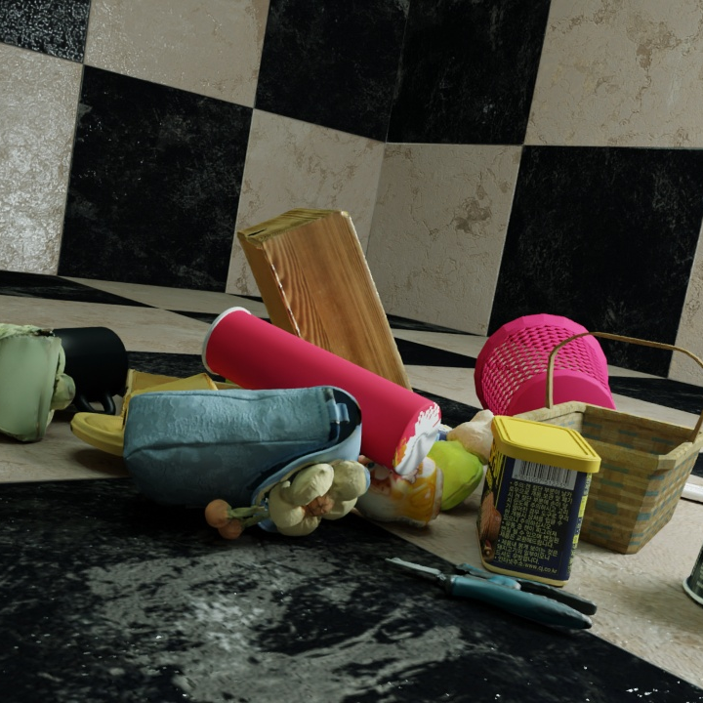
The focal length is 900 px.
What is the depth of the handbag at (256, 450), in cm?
70.5
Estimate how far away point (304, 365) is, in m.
0.765
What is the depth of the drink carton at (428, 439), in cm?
106.8
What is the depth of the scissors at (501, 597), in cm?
63.8
